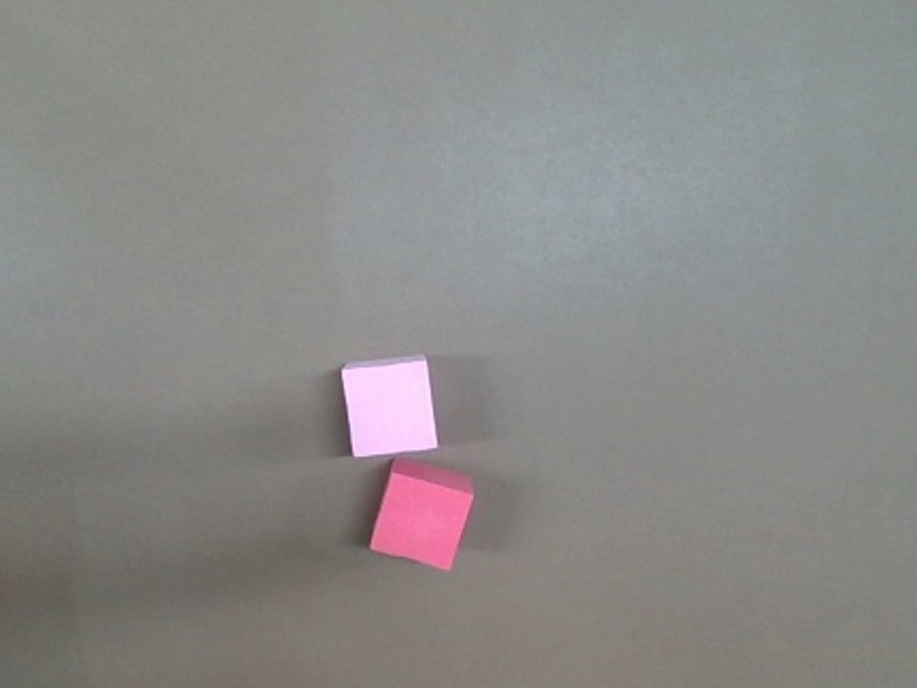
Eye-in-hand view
**Question:** how wide the pink block at (427, 500) is in centimetres? A rough figure will do. Return JSON.
**Answer:** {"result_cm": 6}

**Question:** Camera distance of the pink block at (427, 500) in centimetres? A rough figure will do. Return JSON.
**Answer:** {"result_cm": 58}

